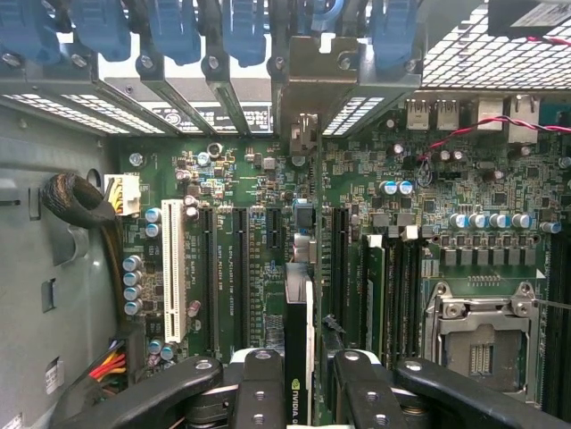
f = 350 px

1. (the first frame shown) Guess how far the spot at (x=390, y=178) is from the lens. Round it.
Somewhere near 9 inches.
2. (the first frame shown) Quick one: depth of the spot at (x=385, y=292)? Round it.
Depth: 9 inches.
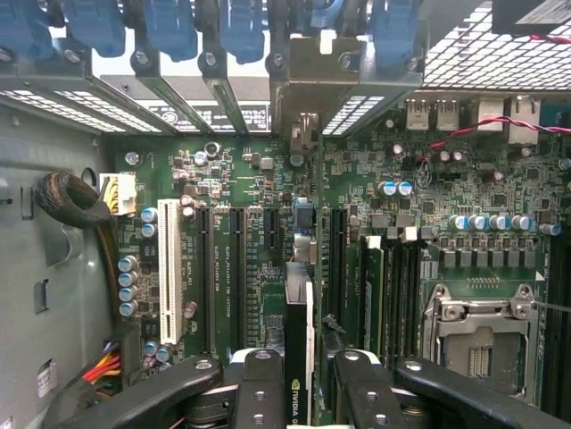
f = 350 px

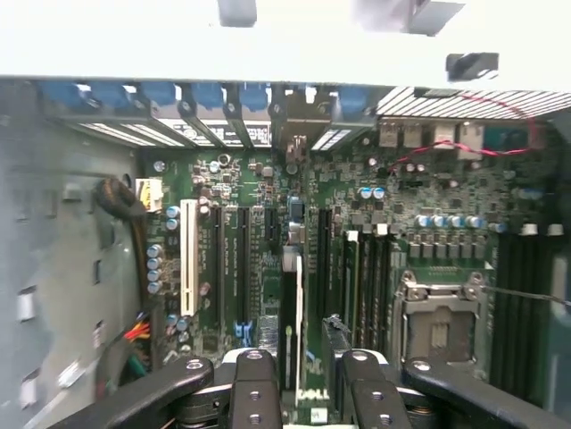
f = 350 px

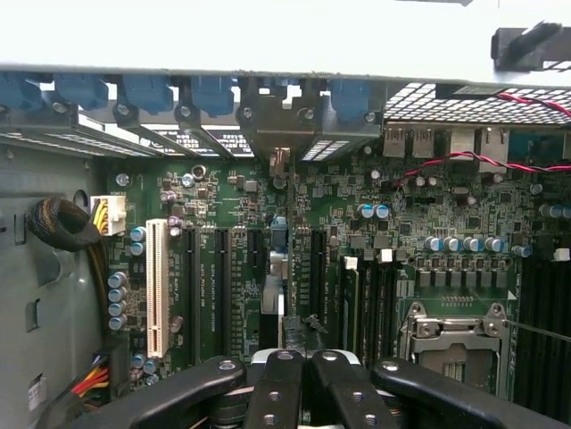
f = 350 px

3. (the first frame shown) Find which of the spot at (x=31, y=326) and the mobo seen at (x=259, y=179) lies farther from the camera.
The mobo seen at (x=259, y=179) is the farther one.
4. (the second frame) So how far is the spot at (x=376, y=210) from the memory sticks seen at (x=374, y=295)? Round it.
Just about 2 inches.
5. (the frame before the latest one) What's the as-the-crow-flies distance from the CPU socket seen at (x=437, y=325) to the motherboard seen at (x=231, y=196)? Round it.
Approximately 8 inches.
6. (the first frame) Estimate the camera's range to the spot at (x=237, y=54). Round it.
Maybe 4 inches.
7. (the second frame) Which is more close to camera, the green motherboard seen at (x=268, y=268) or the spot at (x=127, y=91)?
The nearer one is the spot at (x=127, y=91).
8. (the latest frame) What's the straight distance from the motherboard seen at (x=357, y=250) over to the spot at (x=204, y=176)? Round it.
roughly 4 inches
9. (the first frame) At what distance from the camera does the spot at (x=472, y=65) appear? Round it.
It's about 6 inches away.
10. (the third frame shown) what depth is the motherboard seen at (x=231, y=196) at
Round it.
11 inches or so.
